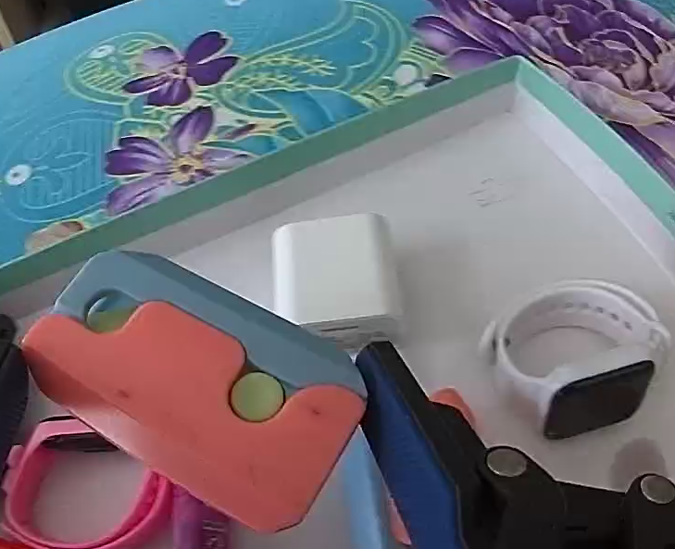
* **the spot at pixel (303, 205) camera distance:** 23.8 cm
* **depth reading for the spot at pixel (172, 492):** 16.1 cm
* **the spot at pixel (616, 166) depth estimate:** 21.6 cm
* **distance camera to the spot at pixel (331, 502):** 17.1 cm
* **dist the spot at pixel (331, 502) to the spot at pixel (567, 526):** 10.6 cm
